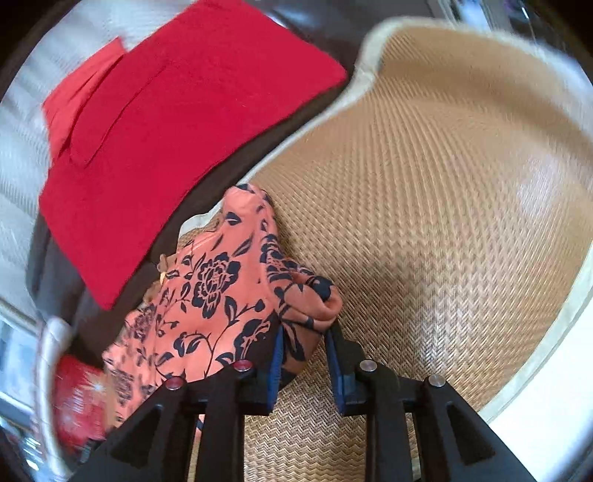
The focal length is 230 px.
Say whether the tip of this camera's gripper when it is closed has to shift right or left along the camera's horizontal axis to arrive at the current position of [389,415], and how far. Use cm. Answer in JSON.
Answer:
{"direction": "right", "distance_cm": 2.6}

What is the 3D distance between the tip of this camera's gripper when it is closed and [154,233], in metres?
0.44

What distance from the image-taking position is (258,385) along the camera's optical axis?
7.4 cm

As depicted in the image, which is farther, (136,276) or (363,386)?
(136,276)

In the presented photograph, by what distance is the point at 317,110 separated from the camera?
16.02 inches

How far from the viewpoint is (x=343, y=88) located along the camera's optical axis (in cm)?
39.6

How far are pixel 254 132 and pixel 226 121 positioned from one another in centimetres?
6.1

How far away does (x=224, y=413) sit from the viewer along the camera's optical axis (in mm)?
56

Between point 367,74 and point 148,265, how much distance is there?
67.8cm

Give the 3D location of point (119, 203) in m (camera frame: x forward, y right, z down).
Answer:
(0.369, -0.388, -0.118)

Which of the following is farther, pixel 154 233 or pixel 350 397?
pixel 154 233

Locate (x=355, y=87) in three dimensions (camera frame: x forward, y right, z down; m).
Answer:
(0.391, 0.124, -0.379)

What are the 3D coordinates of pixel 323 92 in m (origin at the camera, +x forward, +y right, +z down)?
(0.389, 0.050, -0.350)

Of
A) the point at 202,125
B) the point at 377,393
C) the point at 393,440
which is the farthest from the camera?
the point at 202,125

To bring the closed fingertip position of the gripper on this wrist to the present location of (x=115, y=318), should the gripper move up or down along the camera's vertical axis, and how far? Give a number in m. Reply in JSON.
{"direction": "down", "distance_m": 0.129}

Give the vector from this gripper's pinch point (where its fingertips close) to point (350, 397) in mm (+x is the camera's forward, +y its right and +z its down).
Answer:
(-61, 17, 13)

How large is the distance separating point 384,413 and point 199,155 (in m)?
0.48

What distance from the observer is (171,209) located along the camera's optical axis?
0.42 meters

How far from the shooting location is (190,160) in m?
0.39

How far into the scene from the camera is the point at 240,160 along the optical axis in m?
0.42

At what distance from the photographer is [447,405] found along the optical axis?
0.175ft

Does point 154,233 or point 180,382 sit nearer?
point 180,382

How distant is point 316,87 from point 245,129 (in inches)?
6.97

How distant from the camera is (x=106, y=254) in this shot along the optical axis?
1.321ft

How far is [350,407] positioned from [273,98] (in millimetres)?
491

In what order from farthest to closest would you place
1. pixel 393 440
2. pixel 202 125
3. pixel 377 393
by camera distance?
pixel 202 125, pixel 377 393, pixel 393 440
